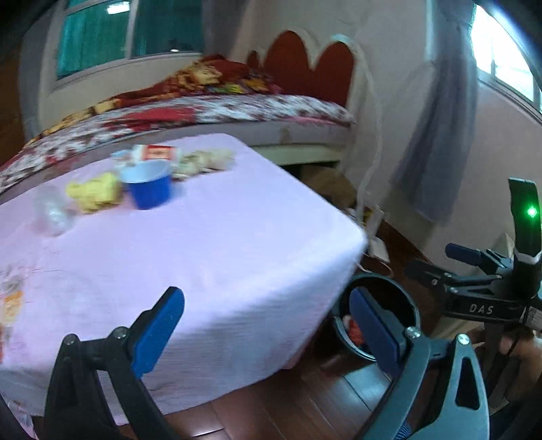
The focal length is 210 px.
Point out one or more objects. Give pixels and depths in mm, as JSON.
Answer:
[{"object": "table", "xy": [237, 244], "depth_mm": 238}, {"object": "blue cup", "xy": [149, 186], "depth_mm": 250}, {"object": "yellow crumpled wad", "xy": [93, 191], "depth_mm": 240}, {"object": "red-and-white pack", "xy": [154, 154], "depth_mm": 299}]

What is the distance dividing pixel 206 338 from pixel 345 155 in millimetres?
1149

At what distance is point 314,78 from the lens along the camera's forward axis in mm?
1002

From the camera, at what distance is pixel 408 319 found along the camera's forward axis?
40.2cm

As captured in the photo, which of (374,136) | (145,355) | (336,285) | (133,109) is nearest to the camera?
(145,355)

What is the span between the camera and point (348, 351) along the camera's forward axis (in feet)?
1.108

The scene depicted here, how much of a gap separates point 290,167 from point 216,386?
1.019 metres

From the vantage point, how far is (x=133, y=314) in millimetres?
154

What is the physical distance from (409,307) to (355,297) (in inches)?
18.64

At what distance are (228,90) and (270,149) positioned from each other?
2.569ft

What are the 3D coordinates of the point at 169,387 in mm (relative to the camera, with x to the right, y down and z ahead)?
(-151, 249, 231)

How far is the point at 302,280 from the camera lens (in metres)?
0.220

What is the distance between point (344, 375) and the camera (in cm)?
47.2

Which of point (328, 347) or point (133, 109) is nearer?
point (328, 347)

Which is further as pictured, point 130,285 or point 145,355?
point 130,285

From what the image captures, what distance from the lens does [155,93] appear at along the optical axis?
1.114m

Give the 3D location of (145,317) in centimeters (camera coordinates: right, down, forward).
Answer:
(-5.5, 4.0, 7.8)

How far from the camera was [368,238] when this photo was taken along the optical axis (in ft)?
2.957
